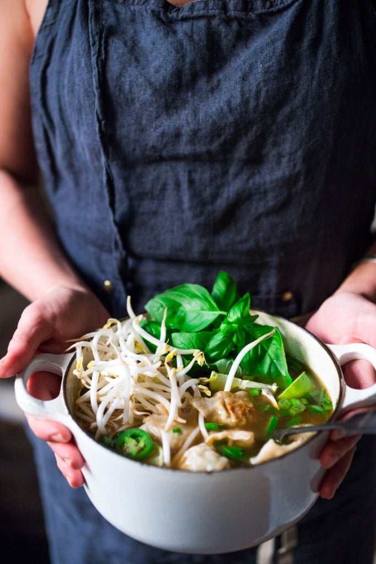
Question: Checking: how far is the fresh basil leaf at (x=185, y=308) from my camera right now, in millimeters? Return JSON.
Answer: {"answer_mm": 705}

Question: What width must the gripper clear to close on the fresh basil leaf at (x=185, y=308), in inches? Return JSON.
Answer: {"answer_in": 1.6}

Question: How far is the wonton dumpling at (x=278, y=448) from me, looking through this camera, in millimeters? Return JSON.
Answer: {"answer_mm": 584}

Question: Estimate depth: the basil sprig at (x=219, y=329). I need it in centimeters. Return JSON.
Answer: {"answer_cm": 68.7}

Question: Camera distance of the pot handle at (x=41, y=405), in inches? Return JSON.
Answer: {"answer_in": 23.6}

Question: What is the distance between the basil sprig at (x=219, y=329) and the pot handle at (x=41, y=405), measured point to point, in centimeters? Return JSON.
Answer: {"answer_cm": 16.6}

